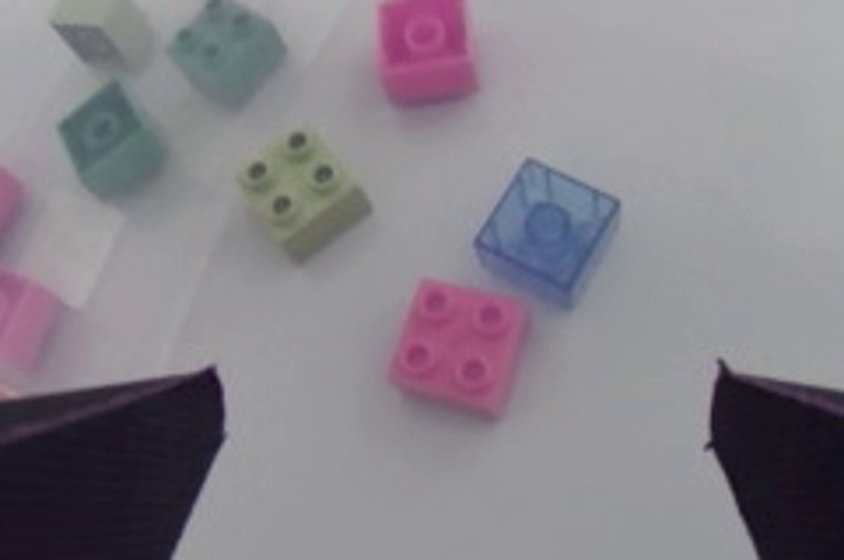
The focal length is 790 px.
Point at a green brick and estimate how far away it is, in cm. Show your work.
Location: (306, 197)
Endpoints: (266, 150), (336, 237)
Span in pixels = sqrt((336 - 266)^2 + (237 - 150)^2) = 112 px
Physical span: about 3.6 cm
Depth = focal length * physical span / span in pixels = 790 * 3.6 / 112 = 25.4 cm
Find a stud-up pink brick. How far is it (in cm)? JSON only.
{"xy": [1, 309], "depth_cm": 23.7}
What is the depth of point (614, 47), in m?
0.276
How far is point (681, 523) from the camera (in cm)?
20.1
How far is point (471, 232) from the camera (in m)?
0.252
